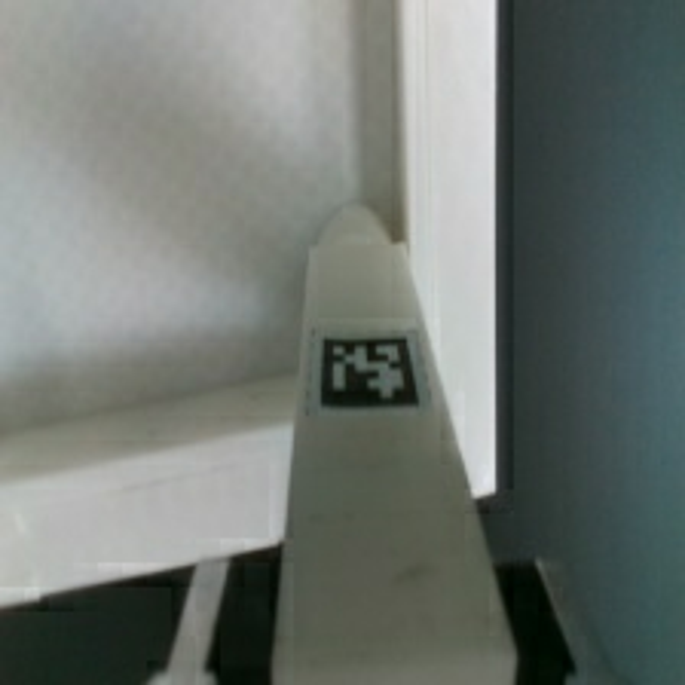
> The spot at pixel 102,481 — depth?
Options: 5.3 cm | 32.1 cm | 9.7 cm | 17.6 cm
17.6 cm
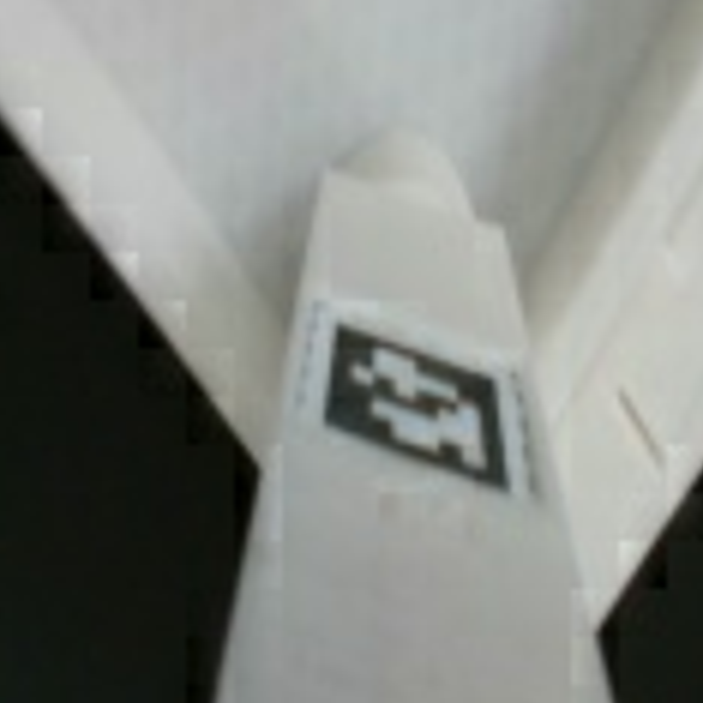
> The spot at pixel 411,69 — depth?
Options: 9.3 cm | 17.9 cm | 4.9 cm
17.9 cm
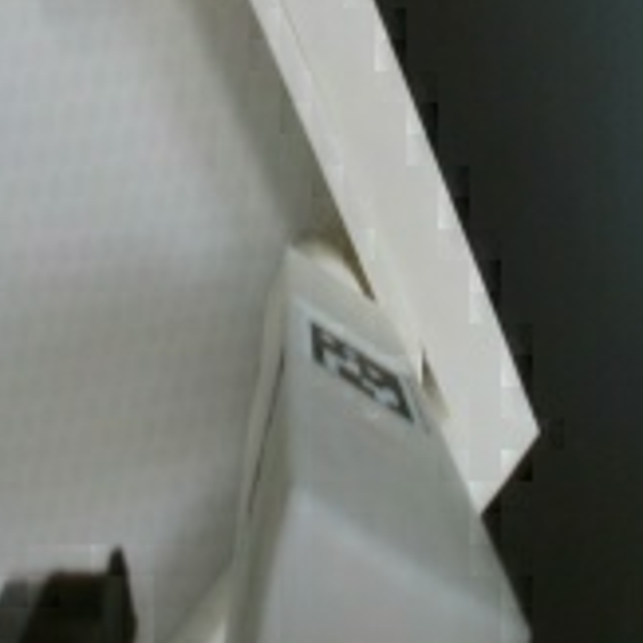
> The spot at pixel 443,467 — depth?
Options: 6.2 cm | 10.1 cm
10.1 cm
